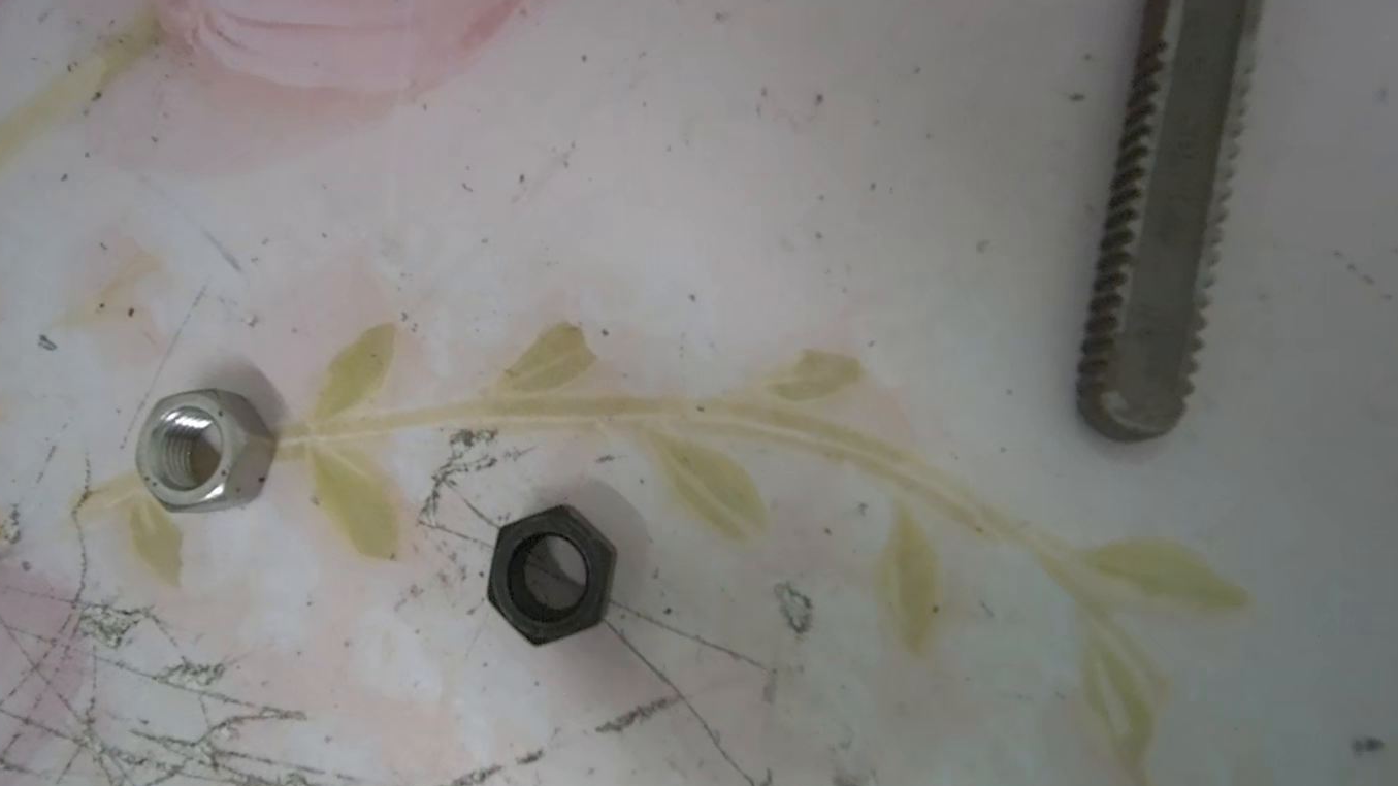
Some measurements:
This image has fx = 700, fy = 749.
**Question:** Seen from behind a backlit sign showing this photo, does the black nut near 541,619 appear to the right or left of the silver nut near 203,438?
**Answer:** left

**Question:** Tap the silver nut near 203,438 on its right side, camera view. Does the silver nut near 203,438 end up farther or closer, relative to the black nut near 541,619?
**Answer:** farther

